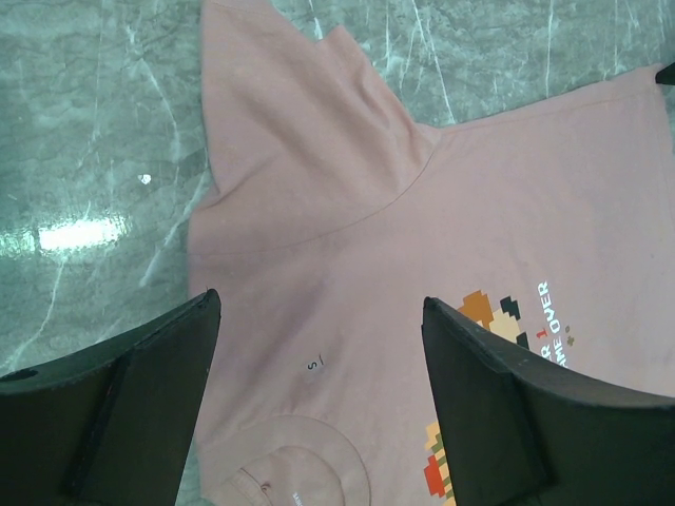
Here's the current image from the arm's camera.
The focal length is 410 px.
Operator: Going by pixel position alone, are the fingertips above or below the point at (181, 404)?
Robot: Above.
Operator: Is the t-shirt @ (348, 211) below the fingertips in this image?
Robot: No.
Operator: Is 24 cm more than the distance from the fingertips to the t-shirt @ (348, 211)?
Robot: Yes.
